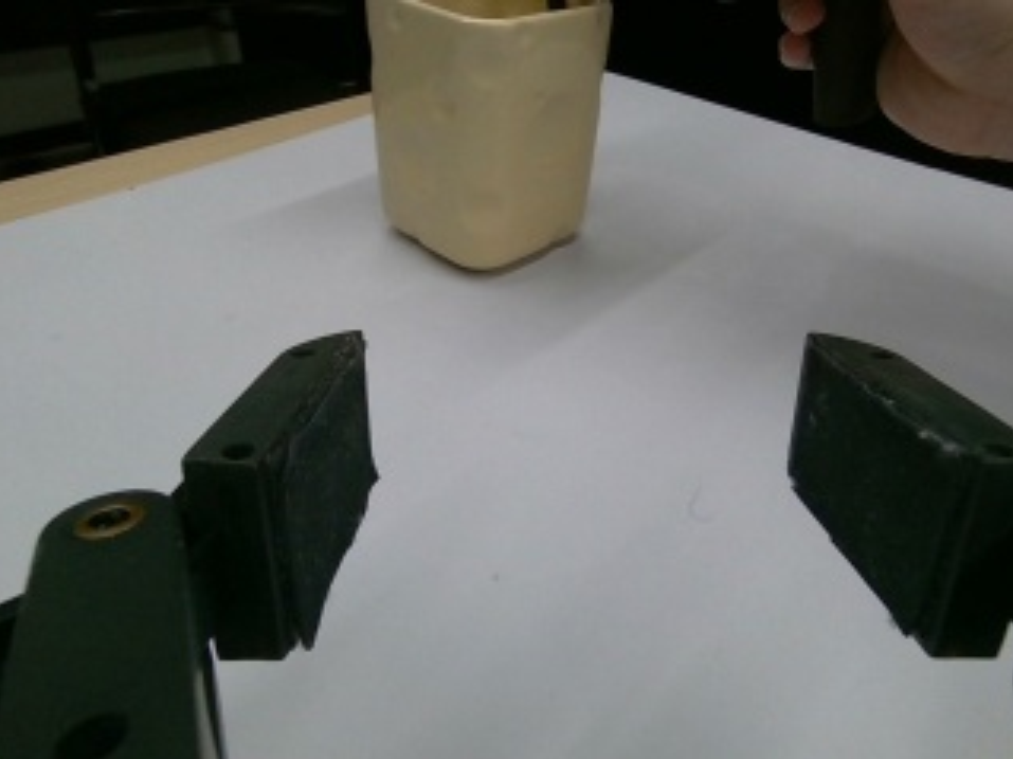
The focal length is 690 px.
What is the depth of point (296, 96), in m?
1.106
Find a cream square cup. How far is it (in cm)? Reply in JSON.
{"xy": [487, 65], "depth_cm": 25.3}
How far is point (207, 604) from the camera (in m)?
0.071
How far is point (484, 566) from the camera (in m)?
0.198
